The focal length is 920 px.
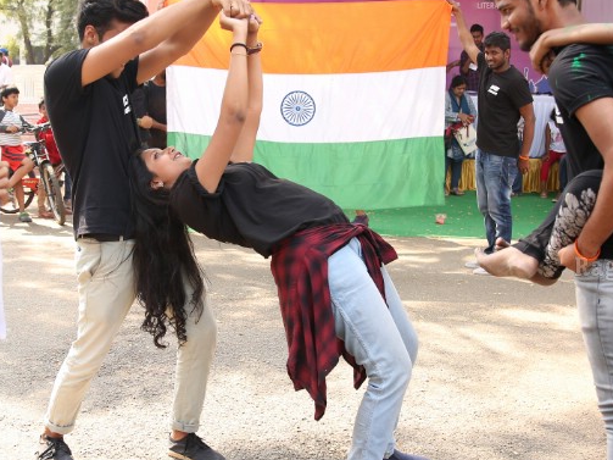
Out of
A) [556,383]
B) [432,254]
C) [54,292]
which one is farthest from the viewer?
[432,254]

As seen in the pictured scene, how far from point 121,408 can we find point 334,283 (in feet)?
5.95

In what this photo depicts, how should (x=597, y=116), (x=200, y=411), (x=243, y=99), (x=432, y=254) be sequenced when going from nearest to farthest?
(x=597, y=116) → (x=243, y=99) → (x=200, y=411) → (x=432, y=254)

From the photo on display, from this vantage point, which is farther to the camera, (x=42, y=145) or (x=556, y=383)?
(x=42, y=145)

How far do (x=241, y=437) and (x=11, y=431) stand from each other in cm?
113

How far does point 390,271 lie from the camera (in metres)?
7.94

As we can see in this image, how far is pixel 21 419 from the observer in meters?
4.56

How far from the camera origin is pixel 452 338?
5.94m

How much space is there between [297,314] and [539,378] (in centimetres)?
227

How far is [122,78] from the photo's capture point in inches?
147

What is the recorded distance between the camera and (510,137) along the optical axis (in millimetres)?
8070

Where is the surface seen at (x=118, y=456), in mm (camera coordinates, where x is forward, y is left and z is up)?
(4105, 850, -1026)

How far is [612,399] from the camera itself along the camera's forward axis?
2977mm

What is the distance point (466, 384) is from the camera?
16.6 ft

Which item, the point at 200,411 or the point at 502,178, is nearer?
the point at 200,411

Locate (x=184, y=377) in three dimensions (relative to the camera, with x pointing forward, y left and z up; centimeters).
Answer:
(395, 53, -64)

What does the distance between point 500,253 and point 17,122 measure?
933cm

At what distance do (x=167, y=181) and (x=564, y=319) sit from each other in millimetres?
3734

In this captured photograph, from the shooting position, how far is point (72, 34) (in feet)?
111

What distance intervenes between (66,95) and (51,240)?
6.45m

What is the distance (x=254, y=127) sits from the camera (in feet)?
12.0

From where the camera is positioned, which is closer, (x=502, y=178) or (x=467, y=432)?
(x=467, y=432)

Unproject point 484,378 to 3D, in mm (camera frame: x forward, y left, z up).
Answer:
(5167, -992, -831)
